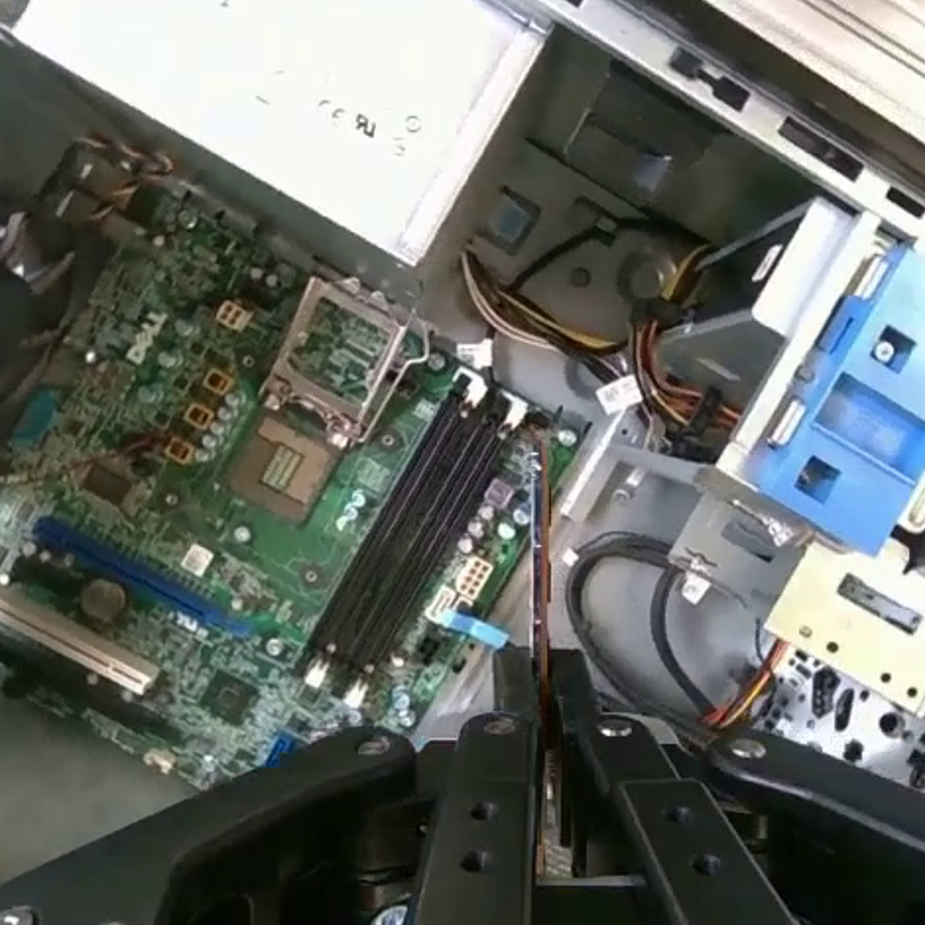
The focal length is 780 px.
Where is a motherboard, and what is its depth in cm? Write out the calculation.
Pixel: (245, 536)
Edges: (127, 749), (345, 284)
Span in pixels = √((345 - 127)² + (749 - 284)²) = 514 px
True span ≈ 24.8 cm
Distance = focal length × true span / span in pixels = 780 × 24.8 / 514 = 37.6 cm
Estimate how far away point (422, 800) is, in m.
0.107
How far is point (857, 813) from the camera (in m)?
0.092
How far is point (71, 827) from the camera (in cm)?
31.9
